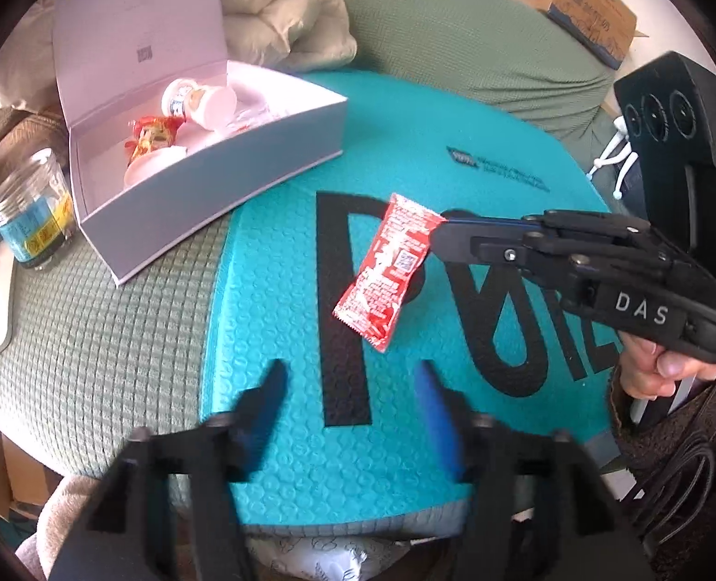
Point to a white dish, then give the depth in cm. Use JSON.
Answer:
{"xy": [152, 164], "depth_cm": 17.1}

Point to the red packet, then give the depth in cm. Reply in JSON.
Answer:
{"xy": [386, 268], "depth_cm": 14.1}

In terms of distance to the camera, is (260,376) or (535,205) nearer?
(260,376)

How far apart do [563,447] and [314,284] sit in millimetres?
153

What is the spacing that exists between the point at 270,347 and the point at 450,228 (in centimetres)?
10.9

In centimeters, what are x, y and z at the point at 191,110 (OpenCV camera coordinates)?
(-16.5, -18.0, 20.5)

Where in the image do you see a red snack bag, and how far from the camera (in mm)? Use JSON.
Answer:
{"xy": [152, 139], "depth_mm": 183}

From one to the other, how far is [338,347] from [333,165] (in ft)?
0.556

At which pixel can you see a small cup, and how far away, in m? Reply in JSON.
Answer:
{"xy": [200, 99], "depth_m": 0.199}

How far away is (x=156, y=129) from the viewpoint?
182 mm

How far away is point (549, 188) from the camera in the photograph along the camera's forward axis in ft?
1.152

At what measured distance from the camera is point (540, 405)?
0.160 m

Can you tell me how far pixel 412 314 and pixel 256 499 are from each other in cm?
13.9

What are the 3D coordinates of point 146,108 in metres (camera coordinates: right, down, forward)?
(-0.248, -0.214, 0.211)

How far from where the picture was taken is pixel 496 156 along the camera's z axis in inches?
13.72

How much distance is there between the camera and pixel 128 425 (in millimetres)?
104

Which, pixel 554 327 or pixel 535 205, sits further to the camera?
pixel 535 205

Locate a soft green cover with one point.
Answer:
(108, 324)

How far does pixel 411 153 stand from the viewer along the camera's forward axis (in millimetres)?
285

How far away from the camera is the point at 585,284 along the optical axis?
2.74 inches

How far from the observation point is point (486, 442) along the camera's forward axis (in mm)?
67

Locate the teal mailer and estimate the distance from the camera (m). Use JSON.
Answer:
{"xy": [279, 324], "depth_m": 0.154}

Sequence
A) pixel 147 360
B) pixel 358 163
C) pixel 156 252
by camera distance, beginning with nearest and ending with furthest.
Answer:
1. pixel 147 360
2. pixel 156 252
3. pixel 358 163
